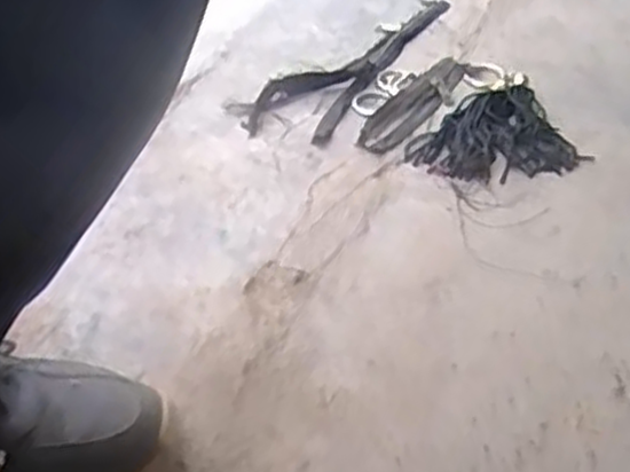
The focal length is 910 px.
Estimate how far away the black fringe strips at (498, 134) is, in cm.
83.4
